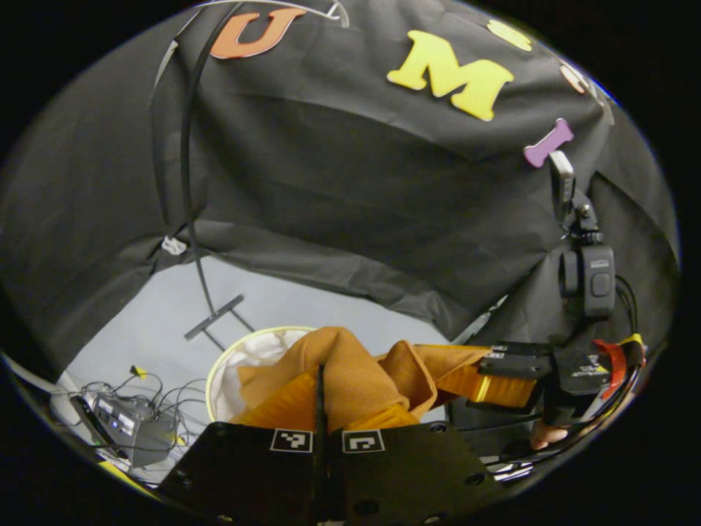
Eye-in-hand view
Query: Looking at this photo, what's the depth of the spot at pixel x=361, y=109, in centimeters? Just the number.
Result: 51.4
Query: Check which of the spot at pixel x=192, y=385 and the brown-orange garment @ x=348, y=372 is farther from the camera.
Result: spot at pixel x=192, y=385
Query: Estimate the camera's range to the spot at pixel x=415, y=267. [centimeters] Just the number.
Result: 94.5
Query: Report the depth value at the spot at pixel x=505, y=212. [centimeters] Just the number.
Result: 66.6
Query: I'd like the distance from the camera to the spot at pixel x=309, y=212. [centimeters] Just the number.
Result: 80.6
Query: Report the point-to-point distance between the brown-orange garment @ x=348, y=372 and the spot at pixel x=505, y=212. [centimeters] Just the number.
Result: 81.5
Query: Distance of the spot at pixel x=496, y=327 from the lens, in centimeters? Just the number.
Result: 86.5
